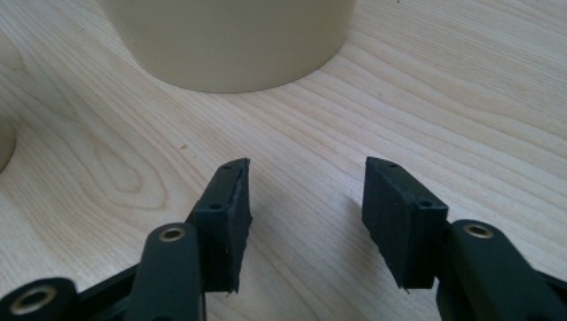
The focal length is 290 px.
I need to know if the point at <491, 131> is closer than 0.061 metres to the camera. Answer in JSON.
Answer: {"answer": false}
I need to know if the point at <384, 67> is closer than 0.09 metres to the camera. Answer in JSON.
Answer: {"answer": false}
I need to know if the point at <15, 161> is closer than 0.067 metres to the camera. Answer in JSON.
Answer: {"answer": false}
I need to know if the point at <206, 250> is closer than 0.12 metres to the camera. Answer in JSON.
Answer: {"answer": true}
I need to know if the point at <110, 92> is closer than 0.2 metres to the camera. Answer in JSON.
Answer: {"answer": true}
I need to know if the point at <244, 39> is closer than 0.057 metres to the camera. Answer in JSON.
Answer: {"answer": false}
